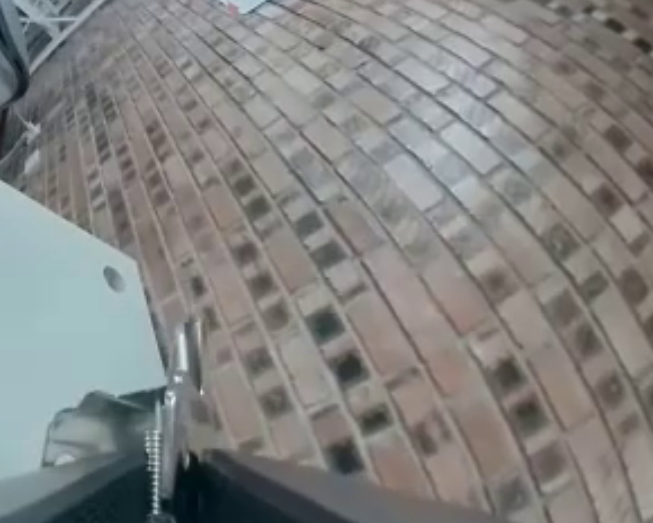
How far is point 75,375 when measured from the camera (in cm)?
32.1

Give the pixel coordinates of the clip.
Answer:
(174, 388)

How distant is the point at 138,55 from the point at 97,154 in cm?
48.2

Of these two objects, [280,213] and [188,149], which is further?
[188,149]

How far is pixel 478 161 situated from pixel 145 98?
2.936 feet

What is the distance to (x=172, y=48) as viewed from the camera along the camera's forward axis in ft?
3.109

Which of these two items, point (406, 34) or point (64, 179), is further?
point (64, 179)

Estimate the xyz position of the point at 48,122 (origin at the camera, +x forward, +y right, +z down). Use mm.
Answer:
(1039, -1115, -632)

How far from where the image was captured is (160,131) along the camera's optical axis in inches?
30.82

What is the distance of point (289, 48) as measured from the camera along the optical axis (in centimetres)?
78.3

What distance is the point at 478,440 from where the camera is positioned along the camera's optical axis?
0.428 metres

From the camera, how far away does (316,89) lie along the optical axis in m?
0.708

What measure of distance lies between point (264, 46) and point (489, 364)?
2.785 ft

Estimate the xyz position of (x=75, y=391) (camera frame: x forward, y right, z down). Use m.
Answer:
(0.310, -0.288, 0.163)

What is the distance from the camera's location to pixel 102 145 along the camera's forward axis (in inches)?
33.00

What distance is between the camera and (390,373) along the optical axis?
0.479 meters

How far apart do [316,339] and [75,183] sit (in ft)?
2.804

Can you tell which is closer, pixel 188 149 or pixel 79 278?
pixel 79 278
